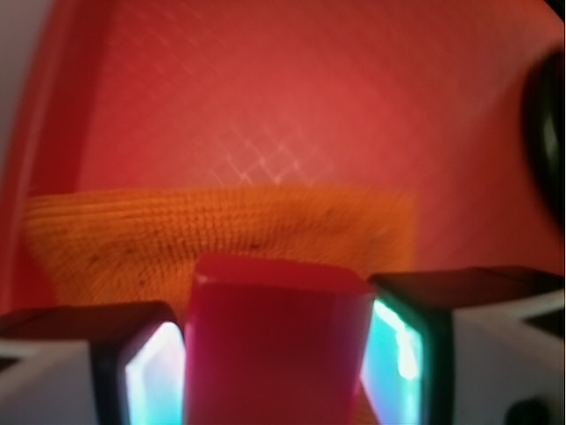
Checking: how far is the surface at (287,99) from my camera right now? Reply in plain English.
Answer: The surface at (287,99) is at a depth of 9.8 cm.
I'm checking: the orange cloth near (178,239) further than 6.1 cm from the camera? Return a boolean.
Answer: true
Say the depth of the surface at (270,242). Reply in plain English.
Answer: Seen from the camera, the surface at (270,242) lies at a depth of 9.5 cm.
At what distance from the camera does the surface at (231,242) appear? Reply in plain English.
Answer: The z-distance from the camera to the surface at (231,242) is 9.3 cm.
